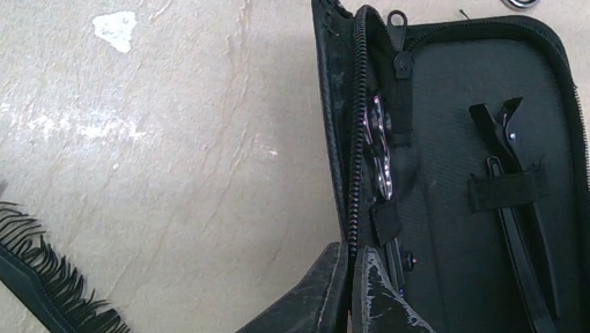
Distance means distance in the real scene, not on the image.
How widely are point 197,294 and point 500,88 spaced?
0.173 meters

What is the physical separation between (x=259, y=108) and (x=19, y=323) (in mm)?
129

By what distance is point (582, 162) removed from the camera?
236 mm

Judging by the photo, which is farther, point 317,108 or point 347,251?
point 317,108

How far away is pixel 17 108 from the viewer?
21.8cm

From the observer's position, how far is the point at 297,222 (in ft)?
0.749

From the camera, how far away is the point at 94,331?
0.706 ft

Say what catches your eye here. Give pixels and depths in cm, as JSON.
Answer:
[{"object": "floppy case", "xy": [448, 104], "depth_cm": 23.5}]

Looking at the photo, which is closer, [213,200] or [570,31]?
[213,200]

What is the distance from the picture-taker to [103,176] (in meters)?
0.220

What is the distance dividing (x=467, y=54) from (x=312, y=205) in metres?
0.106

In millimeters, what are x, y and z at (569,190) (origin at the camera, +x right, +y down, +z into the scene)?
(142, 12, 238)

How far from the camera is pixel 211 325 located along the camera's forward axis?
0.222m

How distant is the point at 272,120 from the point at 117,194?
71 millimetres

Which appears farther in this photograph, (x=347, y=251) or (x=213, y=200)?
(x=213, y=200)

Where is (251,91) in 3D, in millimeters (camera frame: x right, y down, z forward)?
(-18, -33, 228)

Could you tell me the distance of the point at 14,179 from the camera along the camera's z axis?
217 millimetres

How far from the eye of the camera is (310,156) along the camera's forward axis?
0.230 meters
